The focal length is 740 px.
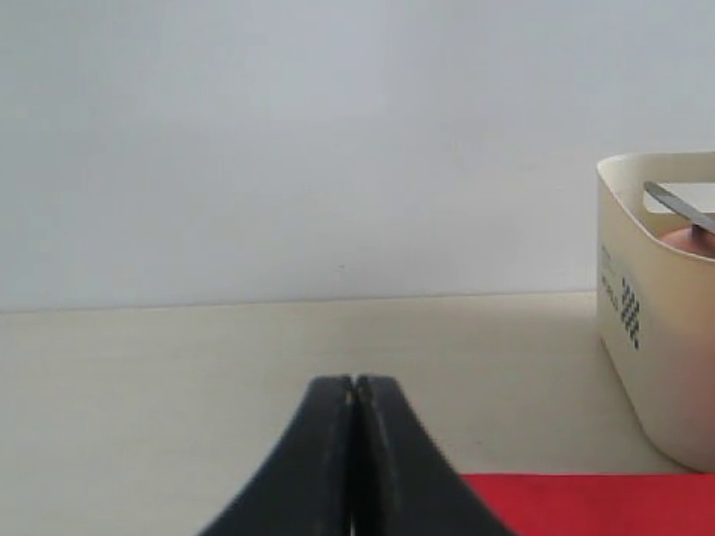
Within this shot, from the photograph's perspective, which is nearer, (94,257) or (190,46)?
(190,46)

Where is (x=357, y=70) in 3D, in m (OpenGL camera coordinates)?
(0.000, 0.166, -0.622)

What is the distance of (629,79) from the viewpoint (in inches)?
24.53

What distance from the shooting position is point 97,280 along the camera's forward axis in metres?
0.710

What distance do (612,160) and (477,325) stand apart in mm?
178

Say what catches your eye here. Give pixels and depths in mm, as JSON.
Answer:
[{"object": "bin", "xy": [697, 357], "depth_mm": 438}]

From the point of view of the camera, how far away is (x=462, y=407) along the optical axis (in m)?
0.540

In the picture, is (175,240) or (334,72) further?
(175,240)

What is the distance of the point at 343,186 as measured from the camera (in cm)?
66.6

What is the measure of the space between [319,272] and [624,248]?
0.293 m

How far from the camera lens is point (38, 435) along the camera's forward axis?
535mm

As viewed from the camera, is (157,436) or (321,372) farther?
(321,372)

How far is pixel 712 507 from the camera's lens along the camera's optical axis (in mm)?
427

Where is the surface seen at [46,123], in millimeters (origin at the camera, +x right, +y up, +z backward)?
(-270, 125, -645)

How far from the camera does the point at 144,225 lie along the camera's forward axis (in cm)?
68.5

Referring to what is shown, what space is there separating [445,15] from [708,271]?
30.6 centimetres

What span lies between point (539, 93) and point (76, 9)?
0.389 meters

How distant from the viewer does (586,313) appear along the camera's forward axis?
66.6 cm
